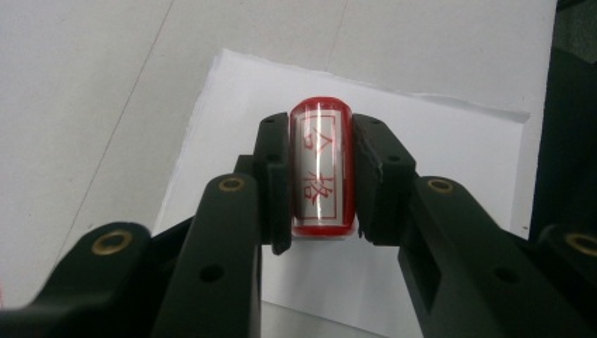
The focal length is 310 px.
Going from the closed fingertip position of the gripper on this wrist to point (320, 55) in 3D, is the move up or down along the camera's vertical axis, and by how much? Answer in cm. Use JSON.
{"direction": "up", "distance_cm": 5.3}

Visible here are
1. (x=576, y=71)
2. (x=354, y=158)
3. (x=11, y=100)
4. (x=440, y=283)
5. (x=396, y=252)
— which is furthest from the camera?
(x=576, y=71)

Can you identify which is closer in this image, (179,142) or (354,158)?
(354,158)

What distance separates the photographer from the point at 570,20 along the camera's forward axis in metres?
0.847

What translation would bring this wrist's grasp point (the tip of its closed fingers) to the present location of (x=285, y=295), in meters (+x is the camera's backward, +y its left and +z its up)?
(-0.022, 0.010, -0.058)

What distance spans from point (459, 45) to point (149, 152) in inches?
6.50

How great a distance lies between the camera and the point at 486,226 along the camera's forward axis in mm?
65

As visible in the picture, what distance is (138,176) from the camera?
0.471 ft

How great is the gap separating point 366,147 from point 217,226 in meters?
0.051

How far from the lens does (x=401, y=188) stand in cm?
8.3

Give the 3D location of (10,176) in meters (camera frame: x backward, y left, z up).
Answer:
(-0.145, 0.138, -0.004)

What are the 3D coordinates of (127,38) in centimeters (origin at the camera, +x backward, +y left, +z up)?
(-16.0, 9.0, 6.9)

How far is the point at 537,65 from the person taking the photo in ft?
0.506

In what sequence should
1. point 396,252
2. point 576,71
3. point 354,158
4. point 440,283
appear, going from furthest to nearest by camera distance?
point 576,71, point 396,252, point 354,158, point 440,283

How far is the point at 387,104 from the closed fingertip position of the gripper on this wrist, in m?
0.061

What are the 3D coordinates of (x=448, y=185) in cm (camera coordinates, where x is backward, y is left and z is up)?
(-8.0, -3.9, -0.4)

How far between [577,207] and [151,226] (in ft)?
0.963

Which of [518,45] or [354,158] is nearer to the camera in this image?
[354,158]

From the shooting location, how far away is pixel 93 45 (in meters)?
0.159

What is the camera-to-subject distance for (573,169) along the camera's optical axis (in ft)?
0.785

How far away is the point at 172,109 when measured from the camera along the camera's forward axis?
151mm

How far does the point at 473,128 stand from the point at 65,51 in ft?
0.691

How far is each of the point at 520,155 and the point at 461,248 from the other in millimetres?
113

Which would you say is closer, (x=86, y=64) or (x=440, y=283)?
(x=440, y=283)

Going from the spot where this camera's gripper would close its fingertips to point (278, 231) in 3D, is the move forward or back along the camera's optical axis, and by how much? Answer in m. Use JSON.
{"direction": "back", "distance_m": 0.019}

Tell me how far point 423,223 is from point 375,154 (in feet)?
0.076

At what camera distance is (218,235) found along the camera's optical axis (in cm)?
6.2
